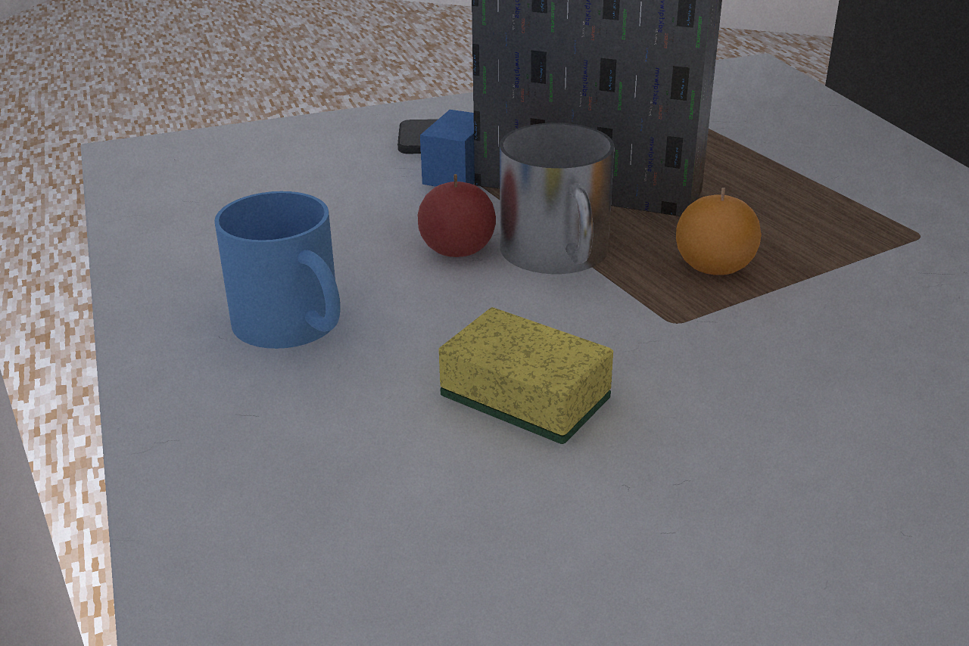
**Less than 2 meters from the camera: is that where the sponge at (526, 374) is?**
Yes

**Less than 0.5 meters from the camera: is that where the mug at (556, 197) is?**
No

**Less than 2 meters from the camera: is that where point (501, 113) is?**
Yes

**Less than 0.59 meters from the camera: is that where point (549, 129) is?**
No

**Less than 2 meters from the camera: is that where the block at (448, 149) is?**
Yes

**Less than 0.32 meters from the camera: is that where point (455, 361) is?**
No

